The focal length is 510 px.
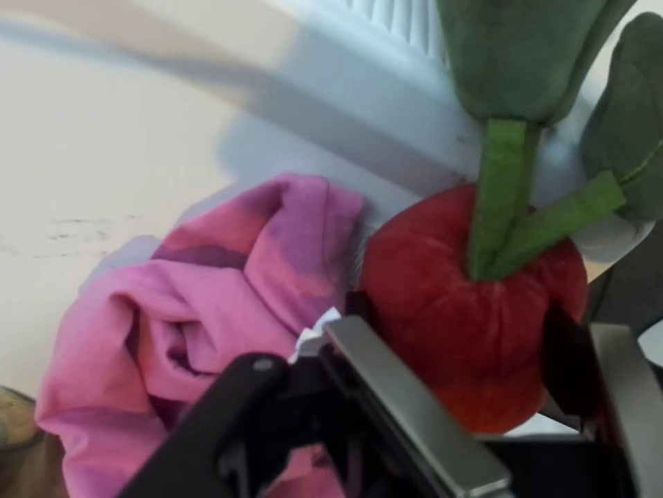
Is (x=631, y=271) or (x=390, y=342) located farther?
(x=631, y=271)

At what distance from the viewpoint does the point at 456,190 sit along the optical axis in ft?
0.51

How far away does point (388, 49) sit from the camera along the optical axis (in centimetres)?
13.5

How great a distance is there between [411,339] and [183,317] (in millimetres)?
90

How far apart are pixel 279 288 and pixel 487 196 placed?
80 mm

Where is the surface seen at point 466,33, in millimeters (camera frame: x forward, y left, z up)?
(129, -35, 55)

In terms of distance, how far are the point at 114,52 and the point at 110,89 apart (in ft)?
0.04

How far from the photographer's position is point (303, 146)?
0.16 metres

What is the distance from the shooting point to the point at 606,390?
0.331 feet

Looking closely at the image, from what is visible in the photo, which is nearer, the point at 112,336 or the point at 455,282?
the point at 455,282

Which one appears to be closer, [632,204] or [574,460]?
[574,460]

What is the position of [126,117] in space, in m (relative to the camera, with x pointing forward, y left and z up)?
(0.165, 0.065, 0.042)

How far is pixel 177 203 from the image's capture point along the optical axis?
0.618 feet

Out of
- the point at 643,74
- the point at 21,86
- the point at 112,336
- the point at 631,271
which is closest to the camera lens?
the point at 643,74

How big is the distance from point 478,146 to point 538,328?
5.6 centimetres

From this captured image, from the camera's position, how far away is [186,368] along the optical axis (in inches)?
7.84

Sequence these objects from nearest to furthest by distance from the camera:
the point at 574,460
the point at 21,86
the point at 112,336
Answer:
the point at 574,460
the point at 21,86
the point at 112,336

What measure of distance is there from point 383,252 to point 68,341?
13.2cm

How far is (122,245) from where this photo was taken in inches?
8.13

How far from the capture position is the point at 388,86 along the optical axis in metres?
0.14

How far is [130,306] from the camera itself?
0.647 ft

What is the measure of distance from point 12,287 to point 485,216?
0.21 m

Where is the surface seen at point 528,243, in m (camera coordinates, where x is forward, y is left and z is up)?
(0.137, -0.054, 0.001)
